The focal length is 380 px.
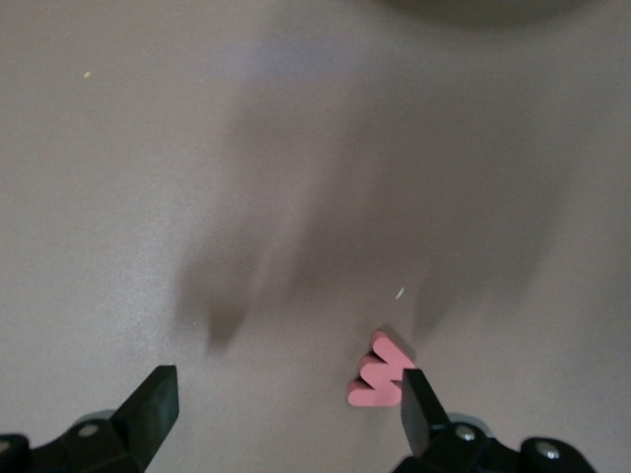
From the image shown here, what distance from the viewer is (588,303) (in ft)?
0.620

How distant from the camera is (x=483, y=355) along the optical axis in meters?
0.189

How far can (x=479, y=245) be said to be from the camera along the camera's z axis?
0.593 feet

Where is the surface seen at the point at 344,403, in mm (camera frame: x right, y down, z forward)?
(13, 82, 188)

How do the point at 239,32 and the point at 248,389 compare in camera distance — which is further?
the point at 248,389

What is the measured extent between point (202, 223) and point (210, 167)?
0.025m

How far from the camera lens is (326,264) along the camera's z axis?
177mm

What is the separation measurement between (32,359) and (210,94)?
0.480 feet

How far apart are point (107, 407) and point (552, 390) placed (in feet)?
0.727

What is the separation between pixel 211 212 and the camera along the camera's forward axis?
170mm

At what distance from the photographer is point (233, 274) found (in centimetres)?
17.5

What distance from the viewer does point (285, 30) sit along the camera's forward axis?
6.36 inches

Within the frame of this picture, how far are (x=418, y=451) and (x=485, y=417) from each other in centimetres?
9.5

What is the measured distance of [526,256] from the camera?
0.601 feet

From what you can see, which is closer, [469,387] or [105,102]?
[105,102]

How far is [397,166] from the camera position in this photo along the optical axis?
0.173m

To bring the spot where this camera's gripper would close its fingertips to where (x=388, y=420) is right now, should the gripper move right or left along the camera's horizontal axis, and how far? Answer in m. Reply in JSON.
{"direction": "right", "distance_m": 0.047}

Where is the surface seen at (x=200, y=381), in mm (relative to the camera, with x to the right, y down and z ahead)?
(-56, 69, 181)

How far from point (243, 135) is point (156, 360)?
4.40 inches

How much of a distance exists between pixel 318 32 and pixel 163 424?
6.57 inches

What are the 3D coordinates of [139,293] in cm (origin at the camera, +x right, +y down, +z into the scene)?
(-8.1, 2.5, 17.3)

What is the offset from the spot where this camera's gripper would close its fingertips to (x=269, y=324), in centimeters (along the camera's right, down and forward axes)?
(-1.2, -1.9, 1.6)

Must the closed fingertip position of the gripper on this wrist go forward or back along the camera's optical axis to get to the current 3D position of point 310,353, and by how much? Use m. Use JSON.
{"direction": "forward", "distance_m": 0.019}

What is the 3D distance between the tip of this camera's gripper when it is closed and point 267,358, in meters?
0.023
